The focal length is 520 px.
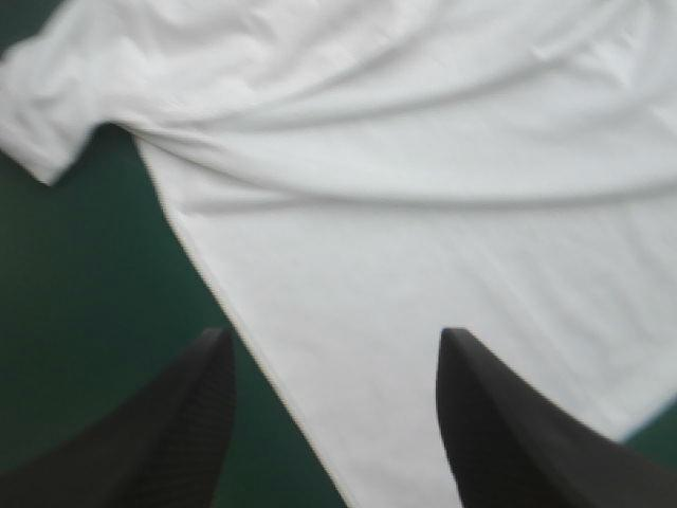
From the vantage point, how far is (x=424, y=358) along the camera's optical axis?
1.098ft

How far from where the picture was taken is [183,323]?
342mm

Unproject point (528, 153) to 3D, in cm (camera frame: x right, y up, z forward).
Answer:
(13.5, 5.1, 36.5)

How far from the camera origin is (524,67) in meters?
0.38

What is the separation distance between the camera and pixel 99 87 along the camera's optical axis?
0.38 metres

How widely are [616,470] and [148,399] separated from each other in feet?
0.22

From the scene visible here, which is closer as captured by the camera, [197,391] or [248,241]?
[197,391]

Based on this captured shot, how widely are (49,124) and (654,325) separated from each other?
43.3cm

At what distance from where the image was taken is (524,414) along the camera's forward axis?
0.08 m

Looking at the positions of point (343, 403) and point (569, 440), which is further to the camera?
point (343, 403)

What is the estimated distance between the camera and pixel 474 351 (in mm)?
103

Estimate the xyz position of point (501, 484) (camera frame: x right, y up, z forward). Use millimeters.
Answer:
(25, -39, 80)

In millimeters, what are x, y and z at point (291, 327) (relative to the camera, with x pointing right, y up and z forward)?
(-27, -64, 333)

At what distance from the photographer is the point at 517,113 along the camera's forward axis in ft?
1.21

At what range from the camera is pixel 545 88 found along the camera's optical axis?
1.221ft

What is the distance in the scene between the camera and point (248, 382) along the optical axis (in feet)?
1.10

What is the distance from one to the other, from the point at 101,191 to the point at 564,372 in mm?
329

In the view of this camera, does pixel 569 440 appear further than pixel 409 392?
No

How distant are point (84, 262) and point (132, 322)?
0.05 m

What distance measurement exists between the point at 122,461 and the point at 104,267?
0.31 metres

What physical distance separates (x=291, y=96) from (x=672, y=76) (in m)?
0.27
